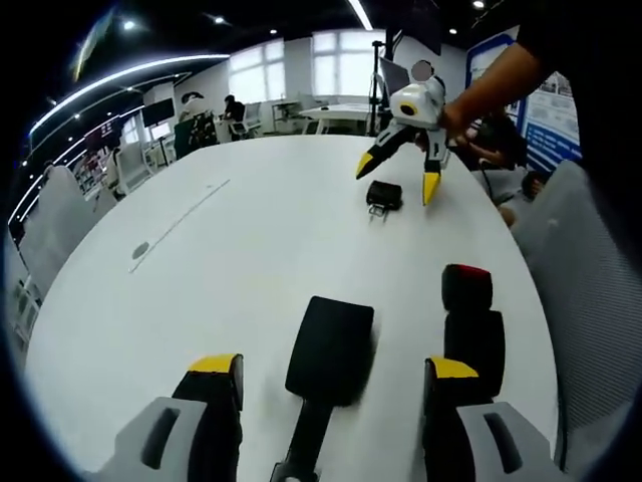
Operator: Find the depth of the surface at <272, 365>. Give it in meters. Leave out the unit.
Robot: 0.147
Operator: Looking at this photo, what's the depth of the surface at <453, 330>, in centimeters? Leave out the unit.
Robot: 13.3
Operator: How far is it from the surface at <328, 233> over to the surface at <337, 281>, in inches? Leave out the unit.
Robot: 3.0
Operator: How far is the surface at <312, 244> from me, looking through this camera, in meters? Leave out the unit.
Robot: 0.248
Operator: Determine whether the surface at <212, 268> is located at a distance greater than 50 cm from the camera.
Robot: no
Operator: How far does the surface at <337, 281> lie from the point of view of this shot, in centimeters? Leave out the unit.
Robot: 20.7
